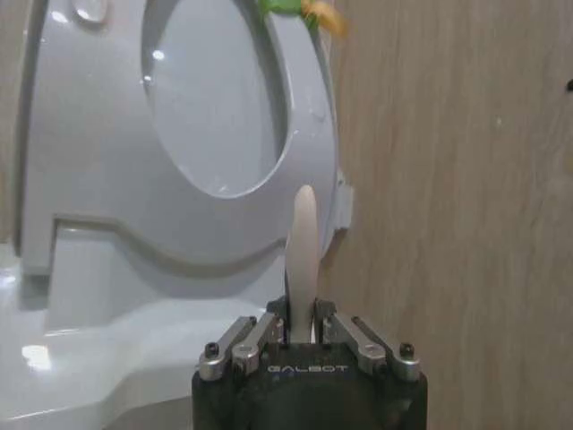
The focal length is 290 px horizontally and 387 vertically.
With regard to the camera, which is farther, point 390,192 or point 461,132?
point 390,192

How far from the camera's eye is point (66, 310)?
0.973 feet

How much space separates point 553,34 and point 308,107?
1.460 feet

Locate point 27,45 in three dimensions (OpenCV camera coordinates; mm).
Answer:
(-241, -117, 262)

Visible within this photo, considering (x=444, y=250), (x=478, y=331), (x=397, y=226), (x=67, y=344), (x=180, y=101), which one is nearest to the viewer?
(x=67, y=344)

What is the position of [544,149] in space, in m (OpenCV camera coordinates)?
(0.432, -0.086, 0.492)

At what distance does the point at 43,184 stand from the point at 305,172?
1.004 ft

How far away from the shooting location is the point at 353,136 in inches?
34.34

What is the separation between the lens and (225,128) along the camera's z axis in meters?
0.443

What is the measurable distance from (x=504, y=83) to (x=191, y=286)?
0.625 metres

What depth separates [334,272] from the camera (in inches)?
34.78

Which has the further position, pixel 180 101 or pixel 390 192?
pixel 390 192

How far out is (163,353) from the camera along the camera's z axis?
332mm

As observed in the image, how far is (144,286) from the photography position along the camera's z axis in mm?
350

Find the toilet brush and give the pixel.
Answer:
(303, 260)

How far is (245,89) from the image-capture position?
471 mm

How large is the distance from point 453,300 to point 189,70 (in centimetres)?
58.7

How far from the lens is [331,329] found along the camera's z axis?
0.165 meters
